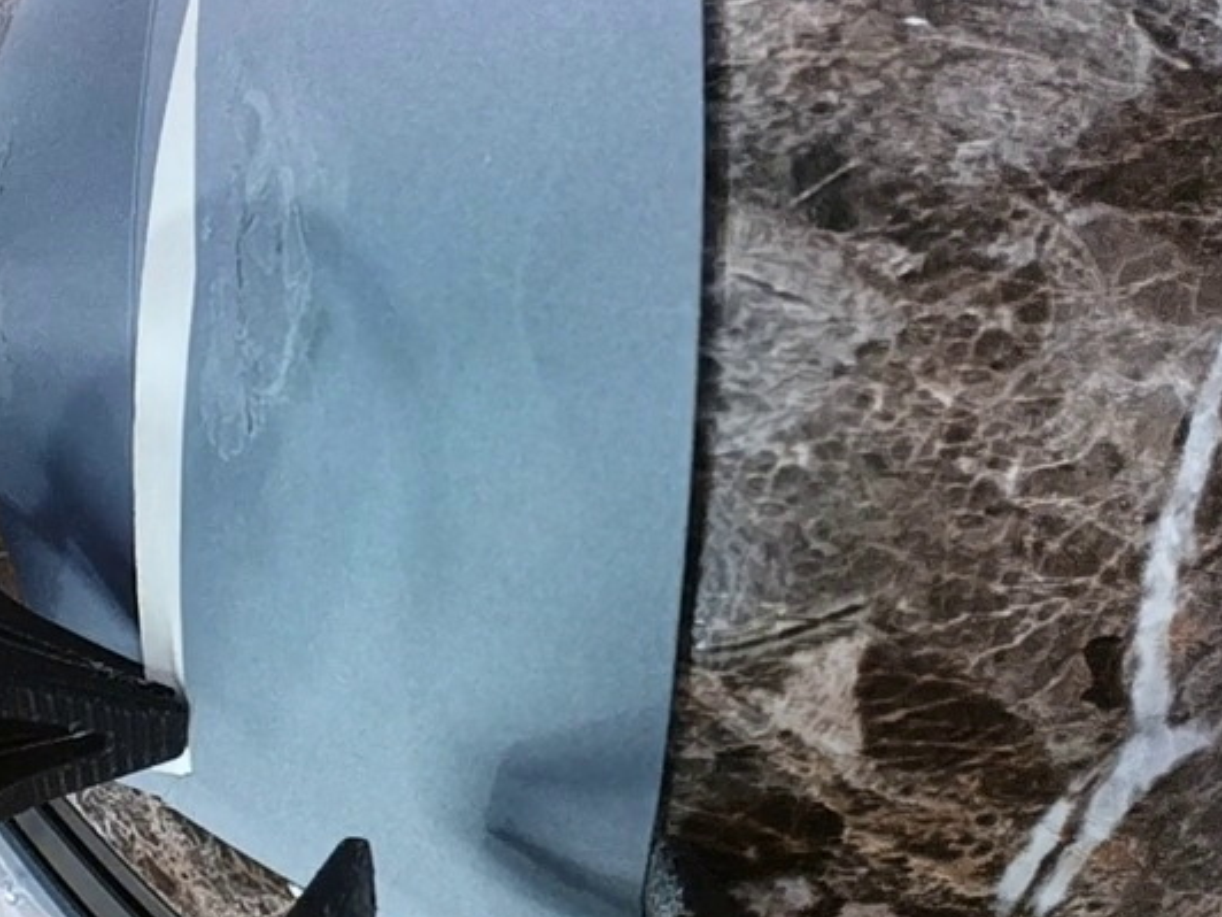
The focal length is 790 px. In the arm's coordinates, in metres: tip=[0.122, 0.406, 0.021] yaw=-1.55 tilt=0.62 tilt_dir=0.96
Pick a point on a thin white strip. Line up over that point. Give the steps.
Thin white strip: at (168, 274)
Where the gripper would land: (545, 838)
Offset right in the image ~ -0.074 m
Offset up in the image ~ 0.085 m
Image right, in the arm's axes = (cos(yaw), sin(yaw)) = (cos(-1.55), sin(-1.55)) = (0.021, -1.000)
Image up, in the arm's axes = (-sin(yaw), cos(yaw)) = (1.000, 0.021)
Move = offset right * image right + offset up * image up = -0.074 * (0.021, -1.000) + 0.085 * (1.000, 0.021) = (0.083, 0.076) m
Goal = tip + move = (0.122, 0.406) + (0.083, 0.076) = (0.205, 0.482) m
Distance to move = sqrt(0.083**2 + 0.076**2) = 0.113 m
Lined up already (within 0.02 m)? 0.113 >= 0.02, so no
